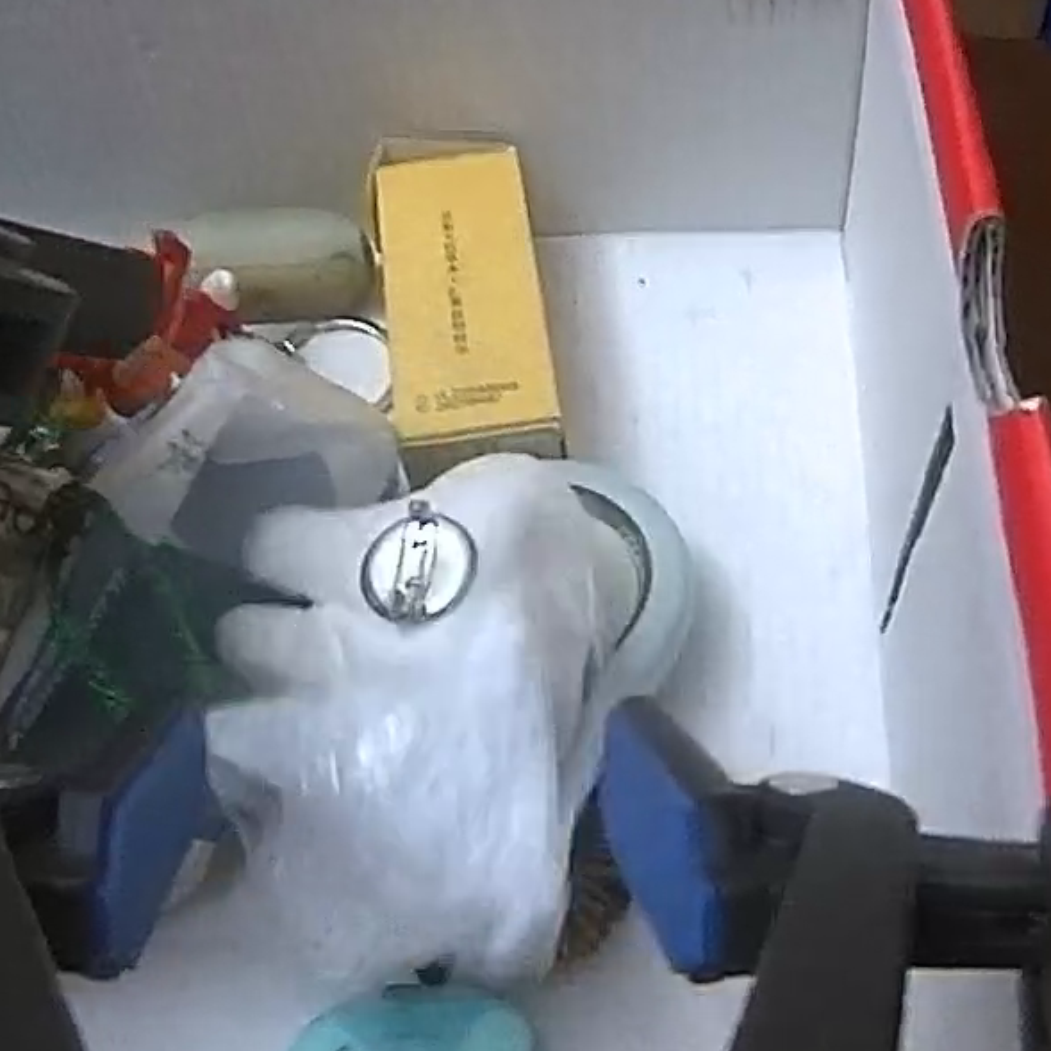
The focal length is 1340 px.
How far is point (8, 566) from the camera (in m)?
0.196
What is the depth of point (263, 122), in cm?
28.2
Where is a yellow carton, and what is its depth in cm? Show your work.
Position in the image: (463, 306)
Opposite edges: (382, 309), (545, 289)
Apparent size = √((545 − 382)² + (309 − 289)²) = 164 px
Actual size ≈ 3.2 cm
Depth = focal length × actual size / apparent size = 1340 × 3.2 / 164 = 26.1 cm
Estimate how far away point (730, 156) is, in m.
0.275
